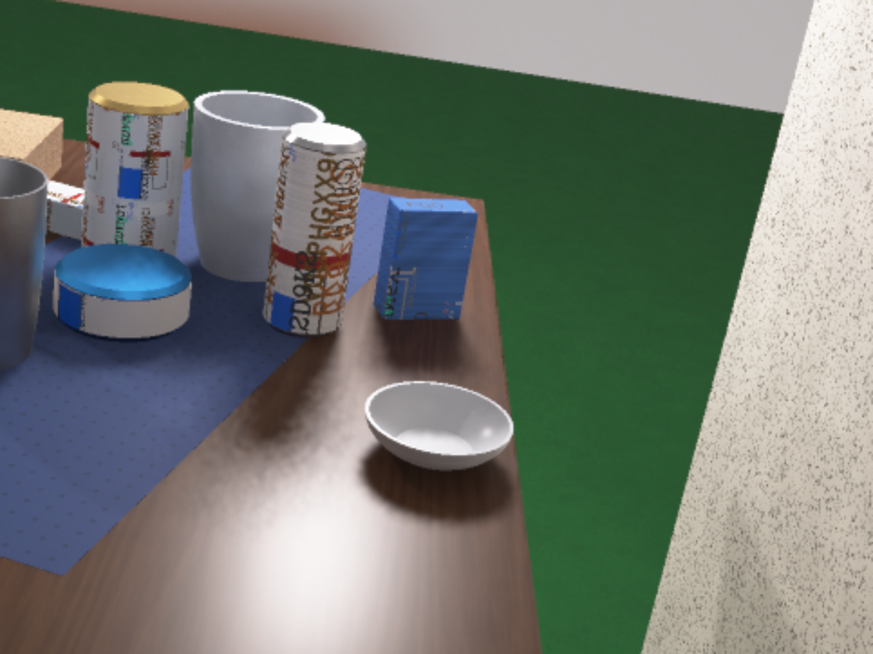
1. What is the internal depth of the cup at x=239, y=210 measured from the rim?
Around 11.4 cm
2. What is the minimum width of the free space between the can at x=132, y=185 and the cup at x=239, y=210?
Around 0.4 cm
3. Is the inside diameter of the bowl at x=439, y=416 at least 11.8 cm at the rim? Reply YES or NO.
NO
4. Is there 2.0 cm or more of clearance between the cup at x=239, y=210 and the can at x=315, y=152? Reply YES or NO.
YES
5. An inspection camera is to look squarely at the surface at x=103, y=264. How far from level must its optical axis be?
Around 90°
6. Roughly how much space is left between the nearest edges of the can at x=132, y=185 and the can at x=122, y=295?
Around 2.1 cm
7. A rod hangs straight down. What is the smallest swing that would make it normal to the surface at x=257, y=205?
Around 85°
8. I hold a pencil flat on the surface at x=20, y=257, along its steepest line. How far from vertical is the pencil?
Around 2°
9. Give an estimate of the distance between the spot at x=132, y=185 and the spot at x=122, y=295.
Around 11.0 cm
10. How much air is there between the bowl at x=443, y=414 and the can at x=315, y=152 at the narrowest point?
Around 10.6 cm
